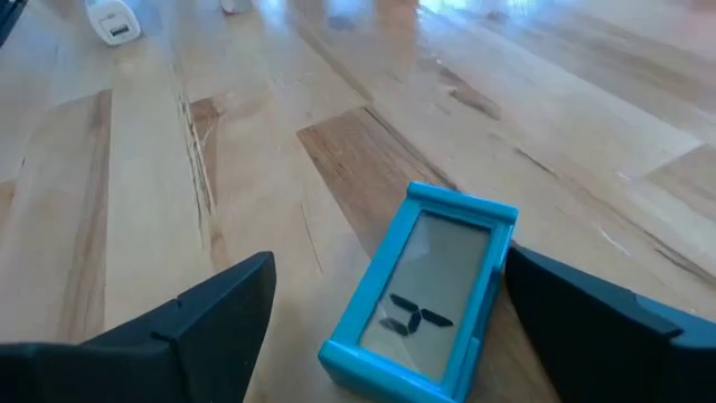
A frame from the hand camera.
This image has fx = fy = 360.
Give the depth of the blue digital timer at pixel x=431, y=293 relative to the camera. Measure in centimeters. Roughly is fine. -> 9 cm from the camera.
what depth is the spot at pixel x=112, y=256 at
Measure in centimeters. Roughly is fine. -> Close to 13 cm.
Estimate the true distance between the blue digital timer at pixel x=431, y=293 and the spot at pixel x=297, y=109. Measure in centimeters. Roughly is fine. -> 11 cm
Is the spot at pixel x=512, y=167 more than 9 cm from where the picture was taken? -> yep
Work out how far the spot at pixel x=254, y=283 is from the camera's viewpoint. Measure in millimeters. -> 89 mm, roughly.
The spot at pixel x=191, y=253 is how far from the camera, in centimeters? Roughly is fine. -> 12 cm.
